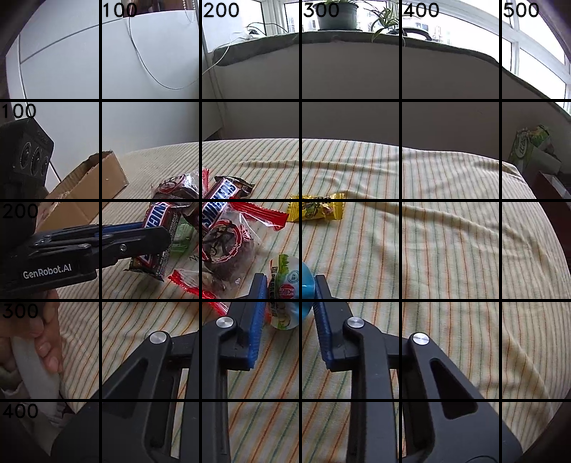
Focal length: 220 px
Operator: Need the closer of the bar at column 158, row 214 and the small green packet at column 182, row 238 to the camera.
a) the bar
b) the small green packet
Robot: a
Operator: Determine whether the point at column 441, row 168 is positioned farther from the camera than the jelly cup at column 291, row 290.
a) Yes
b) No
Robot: a
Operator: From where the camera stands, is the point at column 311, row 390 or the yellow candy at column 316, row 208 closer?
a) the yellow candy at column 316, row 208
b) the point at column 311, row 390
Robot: b
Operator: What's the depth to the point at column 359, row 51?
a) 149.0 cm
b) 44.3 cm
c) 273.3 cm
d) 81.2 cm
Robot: b
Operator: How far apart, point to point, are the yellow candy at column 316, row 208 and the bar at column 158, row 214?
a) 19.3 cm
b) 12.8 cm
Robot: b
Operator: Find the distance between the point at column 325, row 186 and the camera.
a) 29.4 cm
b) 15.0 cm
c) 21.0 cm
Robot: c
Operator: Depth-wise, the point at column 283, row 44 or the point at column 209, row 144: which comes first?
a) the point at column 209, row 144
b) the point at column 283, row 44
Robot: a
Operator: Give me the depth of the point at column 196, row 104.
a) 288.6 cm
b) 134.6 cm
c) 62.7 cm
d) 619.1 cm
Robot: c
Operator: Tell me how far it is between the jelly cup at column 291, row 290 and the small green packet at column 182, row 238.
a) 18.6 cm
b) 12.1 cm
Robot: b
